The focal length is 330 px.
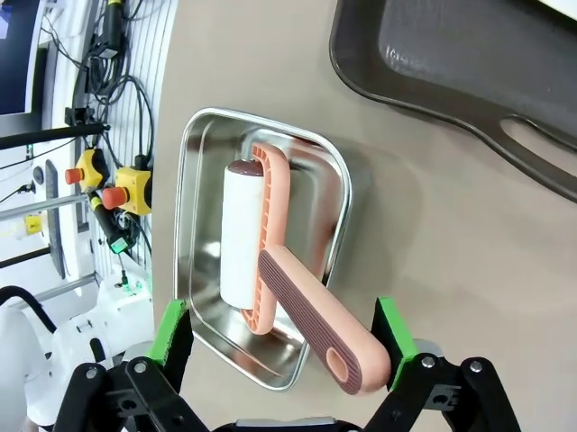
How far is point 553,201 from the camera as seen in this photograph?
143 millimetres

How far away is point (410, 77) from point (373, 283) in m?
0.14

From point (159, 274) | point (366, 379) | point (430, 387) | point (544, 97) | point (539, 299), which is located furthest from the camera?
point (159, 274)

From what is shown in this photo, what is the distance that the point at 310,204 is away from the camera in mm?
232

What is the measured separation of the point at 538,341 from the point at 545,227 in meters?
0.08

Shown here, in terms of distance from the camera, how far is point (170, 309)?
125mm

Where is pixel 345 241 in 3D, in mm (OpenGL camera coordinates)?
(39, -13, -225)

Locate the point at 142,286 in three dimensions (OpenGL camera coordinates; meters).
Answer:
(-0.320, -0.140, -0.659)

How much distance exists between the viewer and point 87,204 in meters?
0.80

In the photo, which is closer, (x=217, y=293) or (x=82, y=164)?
(x=217, y=293)

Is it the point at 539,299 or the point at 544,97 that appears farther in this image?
the point at 539,299

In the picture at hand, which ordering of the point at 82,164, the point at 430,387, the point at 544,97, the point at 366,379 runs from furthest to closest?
the point at 82,164 > the point at 544,97 > the point at 366,379 > the point at 430,387

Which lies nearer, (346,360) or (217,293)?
(346,360)

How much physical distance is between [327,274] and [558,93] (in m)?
0.17

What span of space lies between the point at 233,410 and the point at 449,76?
413 mm

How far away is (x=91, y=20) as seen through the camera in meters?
0.59

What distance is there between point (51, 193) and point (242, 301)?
973 millimetres

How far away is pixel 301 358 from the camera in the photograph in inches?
7.87

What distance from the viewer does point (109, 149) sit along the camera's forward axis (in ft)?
2.12

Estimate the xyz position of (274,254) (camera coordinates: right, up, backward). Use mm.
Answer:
(-8, -18, -187)

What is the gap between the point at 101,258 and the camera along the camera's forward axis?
0.82m

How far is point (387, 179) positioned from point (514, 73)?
0.10 m

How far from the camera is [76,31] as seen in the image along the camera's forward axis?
602mm
